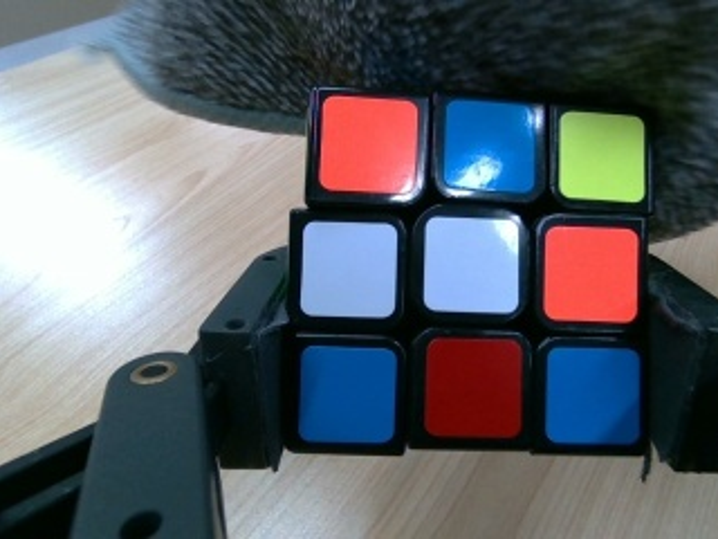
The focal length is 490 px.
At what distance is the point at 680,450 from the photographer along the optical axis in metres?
0.071

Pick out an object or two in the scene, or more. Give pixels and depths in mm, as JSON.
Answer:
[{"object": "glossy plastic colour-tiled puzzle cube", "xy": [472, 277], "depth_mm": 80}]

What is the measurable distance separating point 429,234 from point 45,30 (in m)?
1.688

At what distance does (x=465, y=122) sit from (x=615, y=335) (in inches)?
1.72

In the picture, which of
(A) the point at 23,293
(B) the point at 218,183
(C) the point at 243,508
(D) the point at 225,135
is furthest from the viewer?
(D) the point at 225,135

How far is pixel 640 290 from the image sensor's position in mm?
77

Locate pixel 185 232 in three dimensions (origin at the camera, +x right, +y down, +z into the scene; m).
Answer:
(-0.087, -0.019, 0.254)

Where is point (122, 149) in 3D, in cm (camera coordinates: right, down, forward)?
(-14.6, -7.5, 31.5)

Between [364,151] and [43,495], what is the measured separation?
6.5 centimetres

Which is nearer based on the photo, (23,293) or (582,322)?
(582,322)

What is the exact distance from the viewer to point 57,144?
12.74 inches

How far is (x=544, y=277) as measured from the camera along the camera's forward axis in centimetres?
7.8

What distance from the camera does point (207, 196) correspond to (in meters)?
0.274

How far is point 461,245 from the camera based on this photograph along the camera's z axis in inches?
3.16

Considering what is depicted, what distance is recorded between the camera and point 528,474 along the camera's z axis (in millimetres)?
155

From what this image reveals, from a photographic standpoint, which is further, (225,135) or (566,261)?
(225,135)

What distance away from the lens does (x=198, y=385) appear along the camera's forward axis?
0.070 meters

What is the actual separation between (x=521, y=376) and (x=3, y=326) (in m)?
0.226
